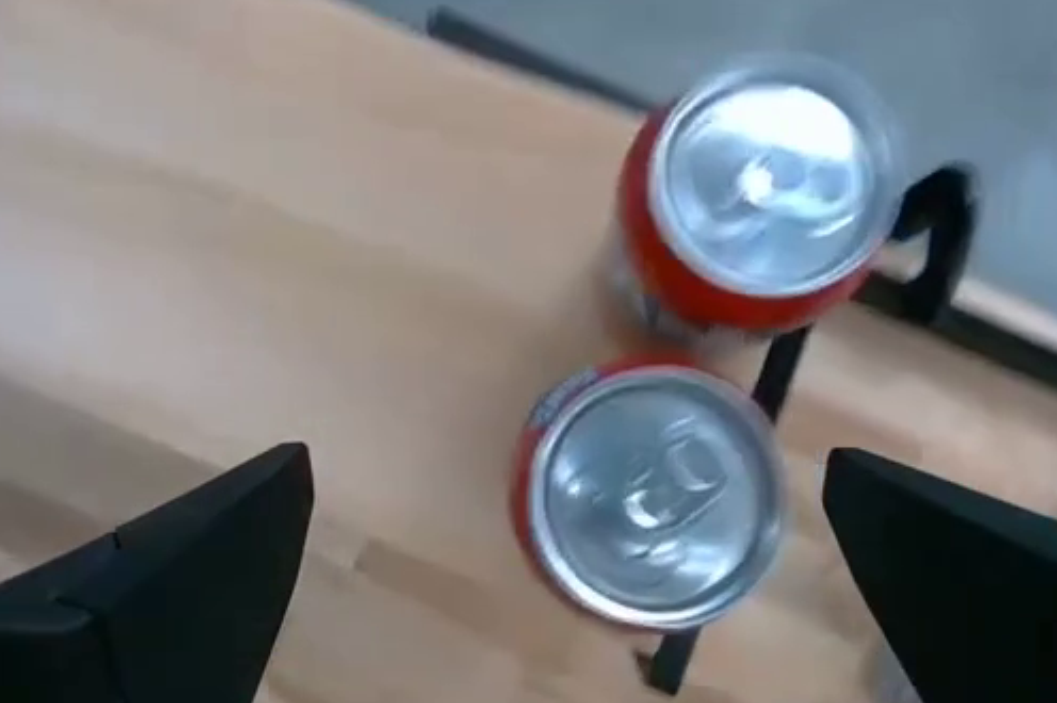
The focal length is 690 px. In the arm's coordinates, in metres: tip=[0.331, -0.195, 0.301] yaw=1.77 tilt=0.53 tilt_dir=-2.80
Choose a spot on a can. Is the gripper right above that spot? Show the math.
Can: at (646, 491)
Spot straight below the gripper: (586, 470)
Gap right in the image ≈ 0.014 m
Gap up in the image ≈ -0.004 m
Image right, in the arm's axes = (cos(yaw), sin(yaw)) = (cos(1.77), sin(1.77)) = (-0.198, 0.980)
Image up, in the arm's axes = (-sin(yaw), cos(yaw)) = (-0.980, -0.198)
Move = gap right * image right + gap up * image up = 0.014 * (-0.198, 0.980) + (-0.004) * (-0.980, -0.198) = (0.001, 0.015) m
Target = tip + move = (0.331, -0.195) + (0.001, 0.015) = (0.332, -0.180) m
Length of the move = sqrt(0.001^2 + 0.015^2) = 0.015 m
Lined up (within 0.02 m)? 0.015 < 0.02, so yes
